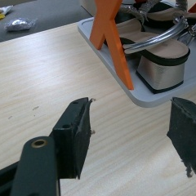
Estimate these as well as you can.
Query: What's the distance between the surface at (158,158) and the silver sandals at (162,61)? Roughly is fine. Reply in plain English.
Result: The vector from the surface at (158,158) to the silver sandals at (162,61) has a length of 11 centimetres.
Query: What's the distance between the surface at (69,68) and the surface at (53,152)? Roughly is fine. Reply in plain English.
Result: The vector from the surface at (69,68) to the surface at (53,152) has a length of 24 centimetres.
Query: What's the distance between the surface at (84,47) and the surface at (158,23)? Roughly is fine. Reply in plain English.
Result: The vector from the surface at (84,47) to the surface at (158,23) has a length of 15 centimetres.
